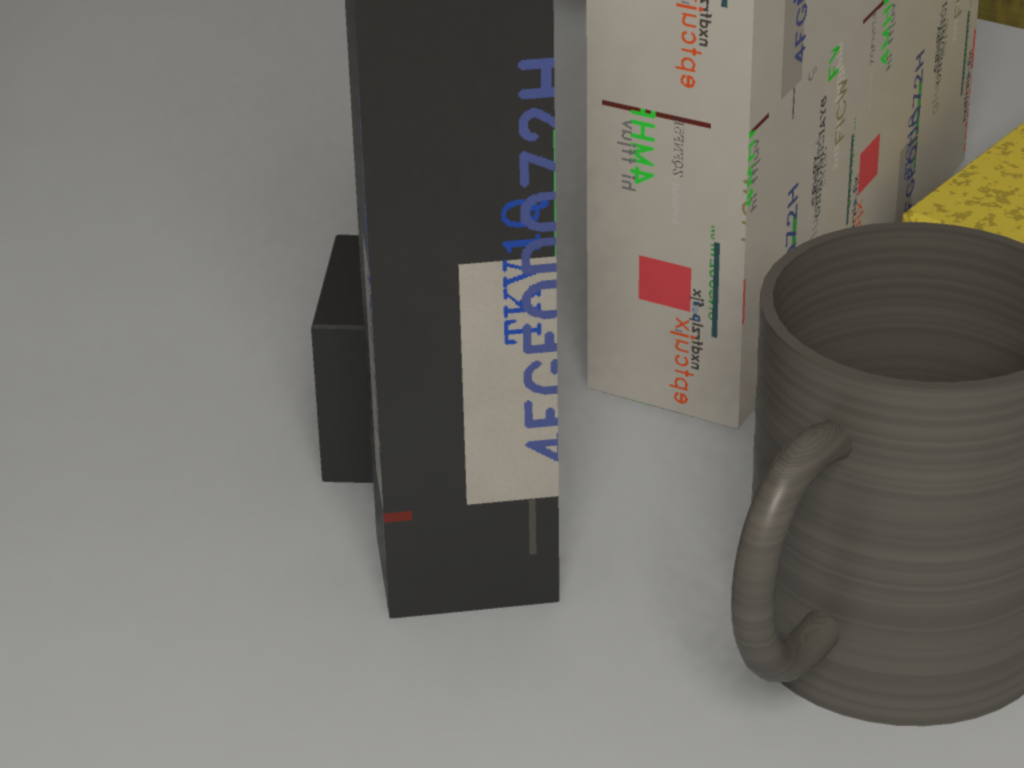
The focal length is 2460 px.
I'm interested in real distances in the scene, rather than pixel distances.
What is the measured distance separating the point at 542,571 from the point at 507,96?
13.7cm

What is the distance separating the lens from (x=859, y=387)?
1.827ft

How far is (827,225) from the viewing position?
0.74 metres

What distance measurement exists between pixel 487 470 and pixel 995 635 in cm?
13.2

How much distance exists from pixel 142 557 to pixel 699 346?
0.17m

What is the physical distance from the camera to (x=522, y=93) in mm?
567

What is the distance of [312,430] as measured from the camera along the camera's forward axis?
2.362 feet

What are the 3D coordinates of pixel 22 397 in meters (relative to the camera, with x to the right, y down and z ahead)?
(-0.147, 0.004, 0.738)

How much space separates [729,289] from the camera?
0.69 metres

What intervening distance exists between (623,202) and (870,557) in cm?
15.7

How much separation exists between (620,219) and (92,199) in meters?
0.23

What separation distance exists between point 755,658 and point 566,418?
168 mm

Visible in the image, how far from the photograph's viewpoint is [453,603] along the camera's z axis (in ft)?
2.11

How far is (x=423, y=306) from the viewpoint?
0.59 meters

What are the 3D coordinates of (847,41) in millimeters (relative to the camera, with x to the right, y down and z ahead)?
(98, -100, 716)

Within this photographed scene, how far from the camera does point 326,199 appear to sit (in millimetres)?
841

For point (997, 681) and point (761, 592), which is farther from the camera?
point (997, 681)

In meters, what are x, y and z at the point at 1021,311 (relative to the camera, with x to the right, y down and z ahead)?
(0.127, -0.018, 0.611)

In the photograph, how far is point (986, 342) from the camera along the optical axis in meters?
0.62

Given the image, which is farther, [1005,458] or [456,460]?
[456,460]
